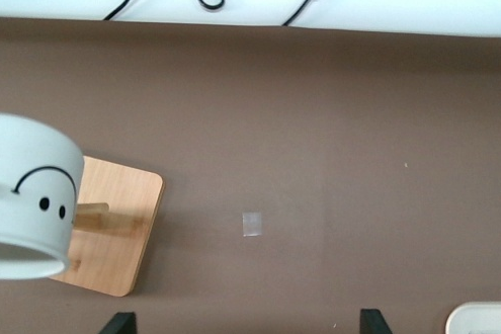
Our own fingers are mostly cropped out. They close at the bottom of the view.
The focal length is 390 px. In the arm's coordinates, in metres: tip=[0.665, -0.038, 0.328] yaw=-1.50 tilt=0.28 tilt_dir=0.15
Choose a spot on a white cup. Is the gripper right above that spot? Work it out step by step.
White cup: pixel (15, 175)
Spot straight below the gripper: (273, 271)
Offset right in the picture ≈ -0.147 m
Offset up in the picture ≈ 0.075 m
Picture right, in the arm's axes = (cos(yaw), sin(yaw)) = (cos(-1.50), sin(-1.50)) = (0.071, -0.997)
Picture up, in the arm's axes = (-sin(yaw), cos(yaw)) = (0.997, 0.071)
Move = offset right * picture right + offset up * picture up = -0.147 * (0.071, -0.997) + 0.075 * (0.997, 0.071) = (0.064, 0.152) m
Target = tip + move = (0.665, -0.038) + (0.064, 0.152) = (0.729, 0.114) m
Distance to move = sqrt(0.064^2 + 0.152^2) = 0.165 m
Lined up (within 0.02 m)? 0.165 >= 0.02, so no
